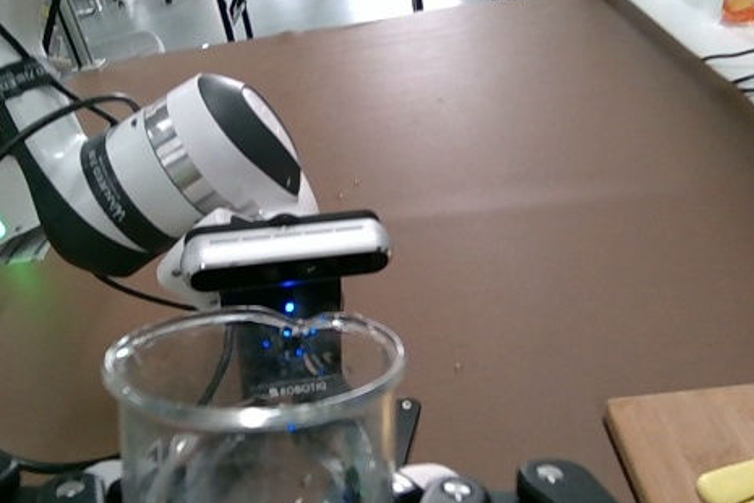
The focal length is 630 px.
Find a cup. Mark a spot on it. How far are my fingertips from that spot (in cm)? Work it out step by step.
Where the fingertips would meet: at (285, 432), depth ≈ 16.4 cm
Cup: at (260, 411), depth ≈ 11.0 cm
Forward = object depth - fingertip depth = 11.0 - 16.4 = -5.4 cm
Right of the fingertips ≈ -0.1 cm
Down from the fingertips ≈ -2.3 cm
Distance = sqrt(forward^2 + right^2 + down^2) = sqrt((-5.4)^2 + (-0.1)^2 + (-2.3)^2) = 5.9 cm
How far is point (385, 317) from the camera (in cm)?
60.8
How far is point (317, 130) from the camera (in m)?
0.97
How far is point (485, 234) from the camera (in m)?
0.69
